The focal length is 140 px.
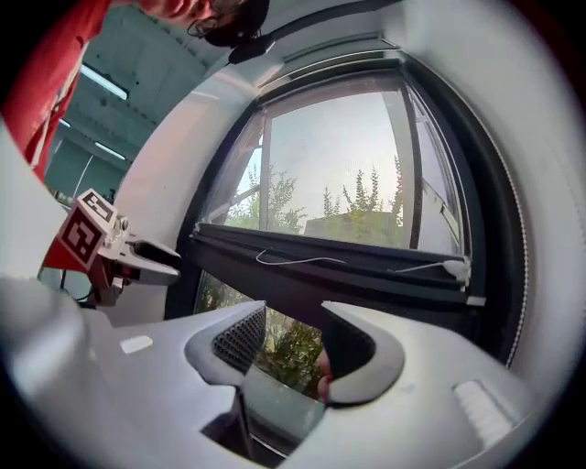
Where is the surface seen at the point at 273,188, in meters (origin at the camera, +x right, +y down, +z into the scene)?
(-0.090, -0.234, 0.687)

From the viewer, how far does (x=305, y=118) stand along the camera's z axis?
0.556m

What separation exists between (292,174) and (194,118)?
473 millimetres

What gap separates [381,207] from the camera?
0.453 m

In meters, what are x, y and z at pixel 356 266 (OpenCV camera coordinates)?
(0.087, 0.042, 0.172)

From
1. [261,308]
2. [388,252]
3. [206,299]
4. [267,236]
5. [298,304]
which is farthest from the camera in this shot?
[206,299]

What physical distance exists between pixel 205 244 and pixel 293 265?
0.980 feet

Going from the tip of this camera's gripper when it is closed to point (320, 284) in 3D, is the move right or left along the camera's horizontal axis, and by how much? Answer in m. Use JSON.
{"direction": "right", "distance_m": 0.050}

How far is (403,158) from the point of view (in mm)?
385

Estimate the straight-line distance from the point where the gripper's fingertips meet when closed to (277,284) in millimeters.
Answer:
126

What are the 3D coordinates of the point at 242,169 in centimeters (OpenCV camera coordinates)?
(-23.0, -30.8, 60.3)

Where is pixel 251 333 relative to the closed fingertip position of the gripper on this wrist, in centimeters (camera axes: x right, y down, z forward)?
(-1.9, 1.2, -2.9)

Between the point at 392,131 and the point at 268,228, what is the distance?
2.305ft

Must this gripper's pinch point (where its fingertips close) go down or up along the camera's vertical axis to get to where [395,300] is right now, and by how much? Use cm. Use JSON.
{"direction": "down", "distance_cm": 3.1}

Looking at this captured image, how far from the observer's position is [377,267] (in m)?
0.160

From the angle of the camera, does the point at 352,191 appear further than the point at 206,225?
Yes

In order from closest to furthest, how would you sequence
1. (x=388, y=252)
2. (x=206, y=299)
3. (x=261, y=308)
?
(x=261, y=308) < (x=388, y=252) < (x=206, y=299)

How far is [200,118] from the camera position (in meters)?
0.386

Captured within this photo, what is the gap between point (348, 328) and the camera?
6.1 cm

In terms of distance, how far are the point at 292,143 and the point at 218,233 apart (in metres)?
0.548

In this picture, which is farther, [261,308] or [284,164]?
[284,164]

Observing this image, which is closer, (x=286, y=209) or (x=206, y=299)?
(x=206, y=299)

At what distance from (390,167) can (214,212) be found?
26.84 inches

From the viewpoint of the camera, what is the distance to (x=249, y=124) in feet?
1.766

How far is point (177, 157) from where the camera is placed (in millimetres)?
359

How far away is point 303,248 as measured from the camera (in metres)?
0.216

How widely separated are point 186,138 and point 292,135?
470 millimetres
